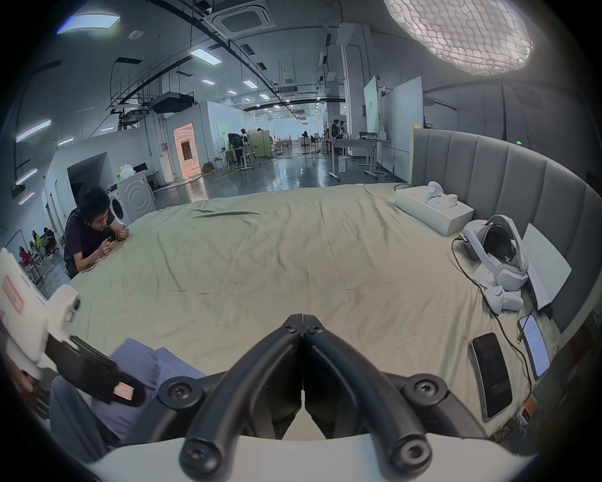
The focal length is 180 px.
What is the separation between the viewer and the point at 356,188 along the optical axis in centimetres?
92.2

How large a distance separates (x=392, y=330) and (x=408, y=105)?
3.23m

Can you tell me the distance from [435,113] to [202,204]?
5609 millimetres

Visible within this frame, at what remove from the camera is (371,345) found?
236mm

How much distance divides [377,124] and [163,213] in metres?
3.88

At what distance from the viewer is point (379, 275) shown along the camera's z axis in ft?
1.21

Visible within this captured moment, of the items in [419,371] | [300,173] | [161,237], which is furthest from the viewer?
[300,173]

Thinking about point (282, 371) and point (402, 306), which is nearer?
point (282, 371)

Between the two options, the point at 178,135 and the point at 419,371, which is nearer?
the point at 419,371

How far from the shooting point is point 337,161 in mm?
3397

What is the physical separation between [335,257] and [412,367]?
29.9cm

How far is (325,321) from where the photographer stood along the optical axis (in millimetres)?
288

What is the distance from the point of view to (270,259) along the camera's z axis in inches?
17.78

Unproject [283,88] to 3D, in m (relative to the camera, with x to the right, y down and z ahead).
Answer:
(-0.672, -6.120, 5.428)

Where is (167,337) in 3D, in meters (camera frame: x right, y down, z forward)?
(-0.260, 0.189, 0.253)

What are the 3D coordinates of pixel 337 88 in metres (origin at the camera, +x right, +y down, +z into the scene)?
(1.434, -5.913, 5.142)

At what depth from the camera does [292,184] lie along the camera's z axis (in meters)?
3.07

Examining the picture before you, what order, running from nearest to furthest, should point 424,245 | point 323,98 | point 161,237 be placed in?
point 424,245 → point 161,237 → point 323,98

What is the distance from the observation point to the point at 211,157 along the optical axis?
590.0 centimetres

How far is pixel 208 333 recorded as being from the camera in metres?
0.27

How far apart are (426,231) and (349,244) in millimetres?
284

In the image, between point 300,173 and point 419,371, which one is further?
point 300,173

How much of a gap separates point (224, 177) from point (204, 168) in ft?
7.54
